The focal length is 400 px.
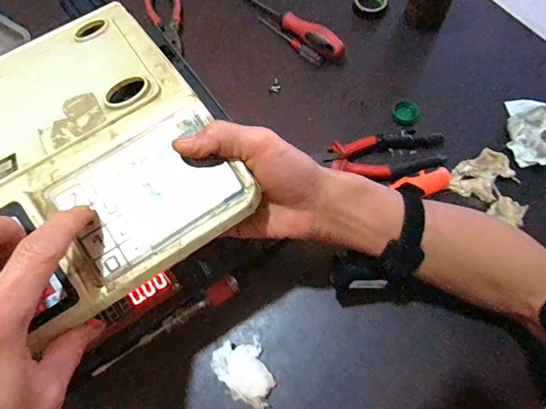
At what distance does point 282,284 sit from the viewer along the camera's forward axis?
0.434 meters

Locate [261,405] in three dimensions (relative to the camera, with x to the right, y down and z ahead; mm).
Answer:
(-10, 191, 381)

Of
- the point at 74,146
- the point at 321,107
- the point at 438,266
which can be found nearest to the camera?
the point at 74,146

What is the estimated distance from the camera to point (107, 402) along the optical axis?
0.404m

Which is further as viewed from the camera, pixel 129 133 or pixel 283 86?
pixel 283 86

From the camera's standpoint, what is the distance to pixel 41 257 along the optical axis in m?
0.224

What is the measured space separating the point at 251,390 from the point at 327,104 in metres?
0.378

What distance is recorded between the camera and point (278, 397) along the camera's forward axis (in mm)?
394

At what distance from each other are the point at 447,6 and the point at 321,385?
0.503 metres

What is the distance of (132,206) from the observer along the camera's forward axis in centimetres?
27.9

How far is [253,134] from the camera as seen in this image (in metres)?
0.274

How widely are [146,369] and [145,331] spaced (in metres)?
0.038

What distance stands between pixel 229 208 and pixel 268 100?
35.7cm

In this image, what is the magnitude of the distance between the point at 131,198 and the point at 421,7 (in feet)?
1.554

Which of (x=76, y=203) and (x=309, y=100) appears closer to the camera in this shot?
(x=76, y=203)

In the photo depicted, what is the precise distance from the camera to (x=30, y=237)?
22.9cm

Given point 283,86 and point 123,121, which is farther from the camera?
point 283,86

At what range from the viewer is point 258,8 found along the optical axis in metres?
0.579

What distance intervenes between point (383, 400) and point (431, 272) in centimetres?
14.6

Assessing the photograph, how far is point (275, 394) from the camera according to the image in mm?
395

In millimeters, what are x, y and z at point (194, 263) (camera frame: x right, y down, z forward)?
(-81, 61, 417)

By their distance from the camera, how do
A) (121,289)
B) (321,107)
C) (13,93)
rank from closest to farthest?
1. (121,289)
2. (13,93)
3. (321,107)

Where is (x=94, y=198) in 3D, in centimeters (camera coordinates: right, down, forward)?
(-12.1, -0.4, 28.0)
